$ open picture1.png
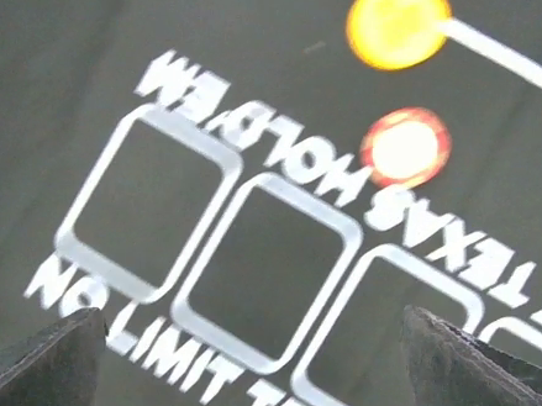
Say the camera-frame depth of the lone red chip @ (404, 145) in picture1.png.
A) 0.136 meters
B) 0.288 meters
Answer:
B
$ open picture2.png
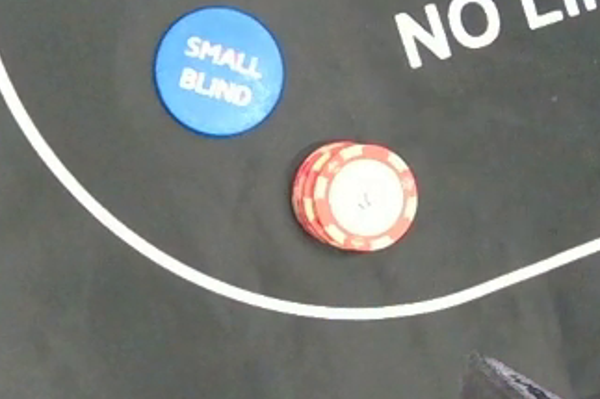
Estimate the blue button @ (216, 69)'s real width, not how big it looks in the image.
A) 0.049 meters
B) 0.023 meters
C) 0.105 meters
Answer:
A
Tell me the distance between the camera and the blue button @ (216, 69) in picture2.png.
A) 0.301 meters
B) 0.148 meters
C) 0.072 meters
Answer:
A
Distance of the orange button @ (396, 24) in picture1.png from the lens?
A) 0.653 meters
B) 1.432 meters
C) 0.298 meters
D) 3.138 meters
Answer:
C
